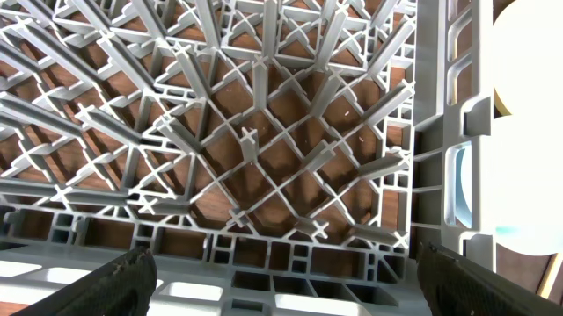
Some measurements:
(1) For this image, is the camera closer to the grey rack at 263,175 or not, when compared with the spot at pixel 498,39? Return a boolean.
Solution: True
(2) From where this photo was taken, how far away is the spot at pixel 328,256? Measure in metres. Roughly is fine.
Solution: 0.26
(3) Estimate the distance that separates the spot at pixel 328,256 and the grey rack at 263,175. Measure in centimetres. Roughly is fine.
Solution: 10
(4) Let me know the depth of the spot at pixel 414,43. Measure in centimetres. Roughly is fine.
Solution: 30
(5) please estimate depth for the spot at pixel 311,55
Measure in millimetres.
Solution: 290
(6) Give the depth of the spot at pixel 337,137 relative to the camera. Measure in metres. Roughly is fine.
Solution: 0.27
